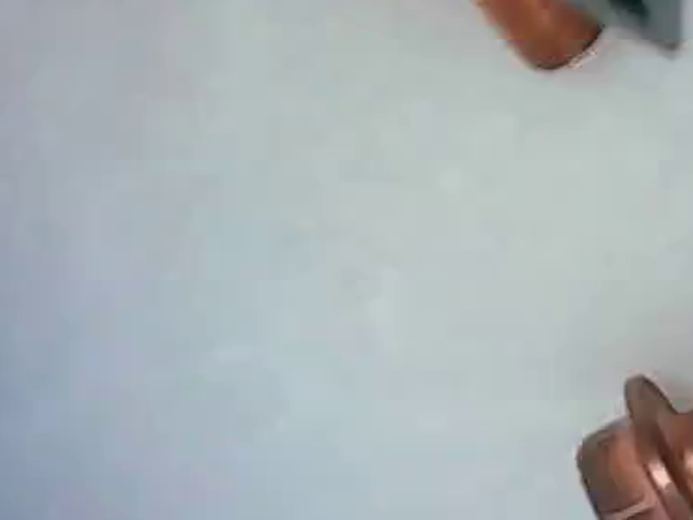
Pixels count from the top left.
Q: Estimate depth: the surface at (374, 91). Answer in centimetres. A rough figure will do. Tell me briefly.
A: Roughly 19 cm from the viewpoint.
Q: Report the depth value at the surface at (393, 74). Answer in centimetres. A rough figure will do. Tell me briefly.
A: Approximately 19 cm.
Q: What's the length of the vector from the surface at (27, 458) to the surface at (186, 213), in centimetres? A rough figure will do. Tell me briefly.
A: Estimated: 5 cm.
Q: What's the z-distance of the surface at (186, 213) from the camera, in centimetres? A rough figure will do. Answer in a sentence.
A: It's 18 cm away.
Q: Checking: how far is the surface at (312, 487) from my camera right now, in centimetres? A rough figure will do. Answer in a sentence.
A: The surface at (312, 487) sits about 16 cm away.
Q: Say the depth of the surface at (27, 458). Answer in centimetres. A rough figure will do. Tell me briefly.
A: Around 17 cm.
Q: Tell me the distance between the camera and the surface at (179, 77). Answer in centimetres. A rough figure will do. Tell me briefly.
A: Around 19 cm.
